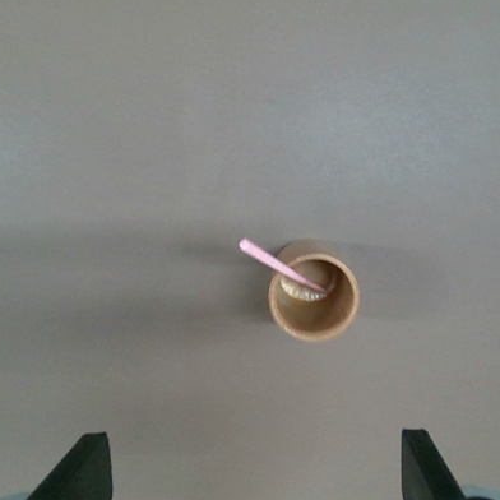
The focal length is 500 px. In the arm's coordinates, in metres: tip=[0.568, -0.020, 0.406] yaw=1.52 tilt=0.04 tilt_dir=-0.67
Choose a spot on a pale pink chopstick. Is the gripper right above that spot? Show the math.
Pale pink chopstick: pixel (279, 264)
Going straight down, the gripper lands at: (280, 279)
Error right in the image ≈ -0.001 m
Error up in the image ≈ 0.015 m
Image right, in the arm's axes = (cos(yaw), sin(yaw)) = (cos(1.52), sin(1.52)) = (0.051, 0.999)
Image up, in the arm's axes = (-sin(yaw), cos(yaw)) = (-0.999, 0.051)
Move = error right * image right + error up * image up = -0.001 * (0.051, 0.999) + 0.015 * (-0.999, 0.051) = (-0.015, 0.000) m
New position = tip + move = (0.568, -0.020) + (-0.015, 0.000) = (0.553, -0.020) m
Distance to move = sqrt((-0.015)^2 + 0.000^2) = 0.015 m
Lined up (within 0.02 m)? 0.015 < 0.02, so yes
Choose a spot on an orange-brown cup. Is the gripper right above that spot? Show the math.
Orange-brown cup: pixel (314, 297)
Going straight down, the gripper lands at: (280, 279)
Error right in the image ≈ 0.034 m
Error up in the image ≈ -0.042 m
Image right, in the arm's axes = (cos(yaw), sin(yaw)) = (cos(1.52), sin(1.52)) = (0.051, 0.999)
Image up, in the arm's axes = (-sin(yaw), cos(yaw)) = (-0.999, 0.051)
Move = error right * image right + error up * image up = 0.034 * (0.051, 0.999) + (-0.042) * (-0.999, 0.051) = (0.044, 0.032) m
New position = tip + move = (0.568, -0.020) + (0.044, 0.032) = (0.612, 0.012) m
Distance to move = sqrt(0.044^2 + 0.032^2) = 0.054 m
Lined up (within 0.02 m)? 0.054 >= 0.02, so no
